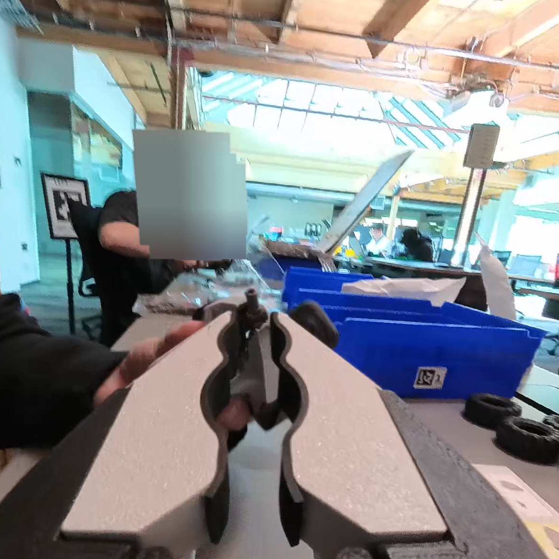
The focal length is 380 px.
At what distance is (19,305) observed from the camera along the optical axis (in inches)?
15.44

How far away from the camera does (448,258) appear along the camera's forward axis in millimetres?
4558

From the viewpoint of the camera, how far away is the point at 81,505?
5.8 centimetres

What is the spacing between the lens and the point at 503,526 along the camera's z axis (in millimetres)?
60

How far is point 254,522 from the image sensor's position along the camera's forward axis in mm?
227

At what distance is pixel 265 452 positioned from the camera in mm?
314

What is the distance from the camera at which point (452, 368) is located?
491mm

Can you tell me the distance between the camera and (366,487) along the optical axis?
0.07 m

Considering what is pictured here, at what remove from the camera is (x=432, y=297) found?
70.2cm
